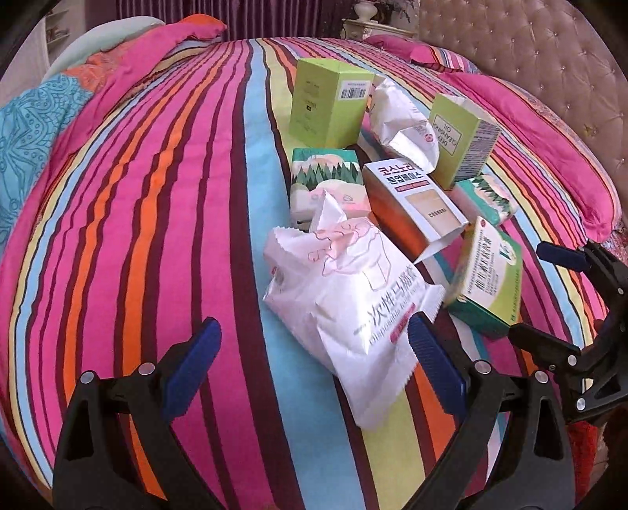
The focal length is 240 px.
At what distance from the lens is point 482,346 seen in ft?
0.412

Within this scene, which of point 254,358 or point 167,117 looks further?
point 167,117

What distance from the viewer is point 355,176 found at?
16.4cm

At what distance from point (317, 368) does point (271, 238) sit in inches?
2.81

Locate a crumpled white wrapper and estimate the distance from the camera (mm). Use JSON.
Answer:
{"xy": [353, 297], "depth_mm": 100}

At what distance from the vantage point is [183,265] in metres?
0.143

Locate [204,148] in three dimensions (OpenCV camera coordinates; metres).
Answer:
(-0.113, -0.111, 0.213)

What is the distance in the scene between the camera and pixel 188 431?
9.0 centimetres

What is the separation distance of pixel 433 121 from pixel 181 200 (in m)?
0.235

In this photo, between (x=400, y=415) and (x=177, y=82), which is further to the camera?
(x=177, y=82)

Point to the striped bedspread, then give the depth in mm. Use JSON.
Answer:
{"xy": [156, 195], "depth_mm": 174}

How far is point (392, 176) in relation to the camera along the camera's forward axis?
0.161 meters

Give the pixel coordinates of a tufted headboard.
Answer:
(529, 51)

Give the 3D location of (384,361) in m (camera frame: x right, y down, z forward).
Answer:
(0.032, 0.048, 0.100)

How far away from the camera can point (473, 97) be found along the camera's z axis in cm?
48.4

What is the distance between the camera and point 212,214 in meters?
0.167

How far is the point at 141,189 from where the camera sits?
0.178m

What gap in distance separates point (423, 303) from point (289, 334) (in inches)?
2.97

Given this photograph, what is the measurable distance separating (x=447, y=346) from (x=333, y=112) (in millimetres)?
188

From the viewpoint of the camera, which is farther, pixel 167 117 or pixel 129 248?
pixel 167 117
